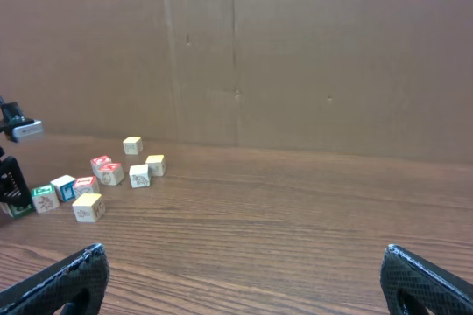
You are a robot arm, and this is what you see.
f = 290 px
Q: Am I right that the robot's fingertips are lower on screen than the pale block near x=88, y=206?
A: Yes.
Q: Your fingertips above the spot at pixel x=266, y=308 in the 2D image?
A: Yes.
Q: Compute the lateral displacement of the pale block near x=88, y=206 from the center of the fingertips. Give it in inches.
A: 8.6 in left.
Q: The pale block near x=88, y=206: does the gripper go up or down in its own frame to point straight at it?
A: Down.
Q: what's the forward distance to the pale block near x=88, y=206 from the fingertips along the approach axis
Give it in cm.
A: 26.1 cm.
